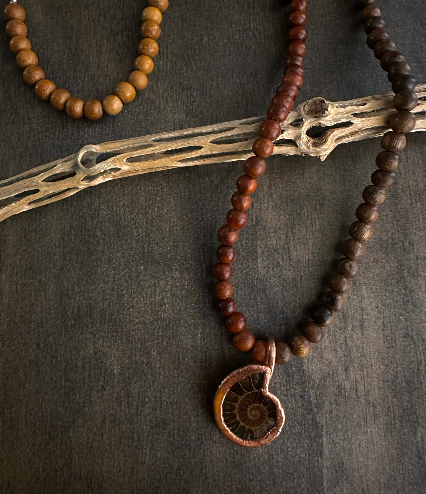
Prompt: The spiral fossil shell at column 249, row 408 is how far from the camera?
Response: Roughly 207 millimeters from the viewpoint.

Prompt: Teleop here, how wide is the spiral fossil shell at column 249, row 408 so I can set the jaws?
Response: Around 20 millimeters, I'd say.

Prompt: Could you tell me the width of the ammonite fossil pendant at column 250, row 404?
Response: Maybe 26 millimeters.

